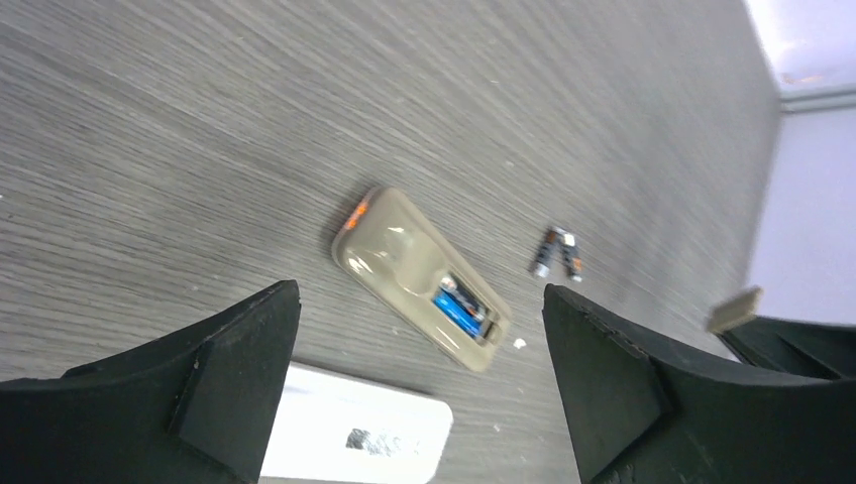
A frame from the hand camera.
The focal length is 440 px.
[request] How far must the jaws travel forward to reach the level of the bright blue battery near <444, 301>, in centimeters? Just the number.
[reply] 4.9
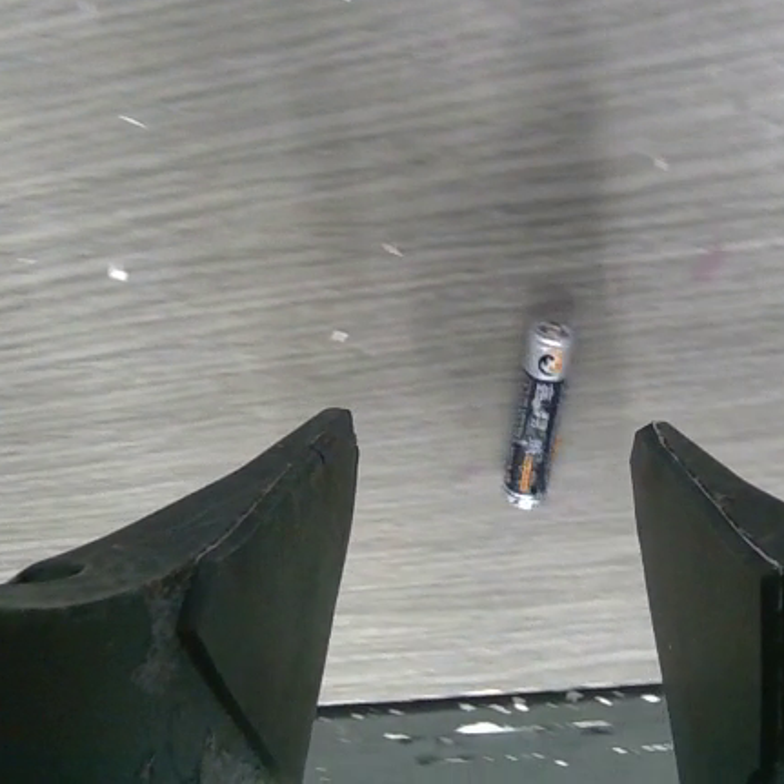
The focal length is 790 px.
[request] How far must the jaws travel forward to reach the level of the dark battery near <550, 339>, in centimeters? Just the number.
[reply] 2.7
